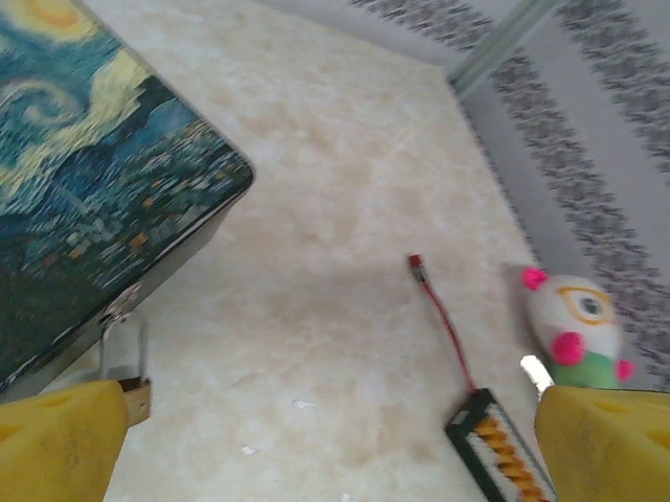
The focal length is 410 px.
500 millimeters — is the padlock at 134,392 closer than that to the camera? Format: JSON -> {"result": true}
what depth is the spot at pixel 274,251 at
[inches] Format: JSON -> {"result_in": 14.3}
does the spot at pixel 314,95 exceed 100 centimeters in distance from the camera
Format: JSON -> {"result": false}
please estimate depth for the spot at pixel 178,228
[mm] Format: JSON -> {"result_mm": 227}
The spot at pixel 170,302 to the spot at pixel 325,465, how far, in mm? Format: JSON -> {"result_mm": 163}
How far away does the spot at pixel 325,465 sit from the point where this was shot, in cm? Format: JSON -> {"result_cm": 29.9}
